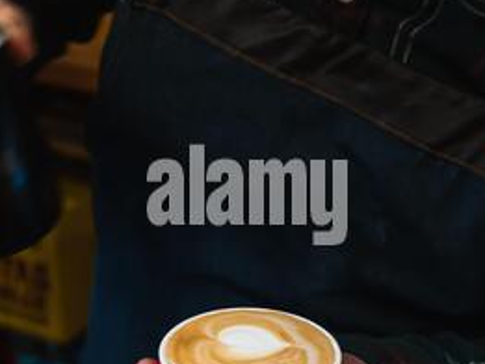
Taking depth into account, the cappuccino at x=251, y=351 and pixel x=10, y=242 are 19 centimeters apart.
Out of pixel x=290, y=84 and the cappuccino at x=251, y=351, the one further from the camera is pixel x=290, y=84.
As far as I can tell, pixel x=10, y=242 is 97 centimeters from the camera.
From pixel x=474, y=142 to pixel x=413, y=162 it is 4 centimeters.
Relative to the camera, pixel x=474, y=142 sits at a depth of 99 centimeters.
